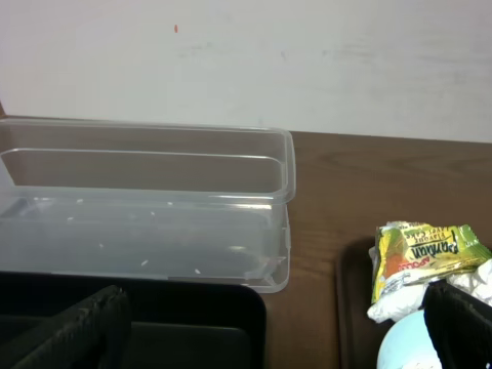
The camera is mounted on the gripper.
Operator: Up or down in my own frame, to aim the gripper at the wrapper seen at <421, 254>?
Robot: In the gripper frame, pointing straight at the wrapper seen at <421, 254> requires the gripper to move down.
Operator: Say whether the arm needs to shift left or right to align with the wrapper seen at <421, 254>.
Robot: To grasp the wrapper seen at <421, 254>, the jaws have to slide right.
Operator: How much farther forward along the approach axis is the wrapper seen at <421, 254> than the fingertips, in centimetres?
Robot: Along the gripper's pointing direction, the wrapper seen at <421, 254> lies ahead of the fingertips by 15.8 cm.
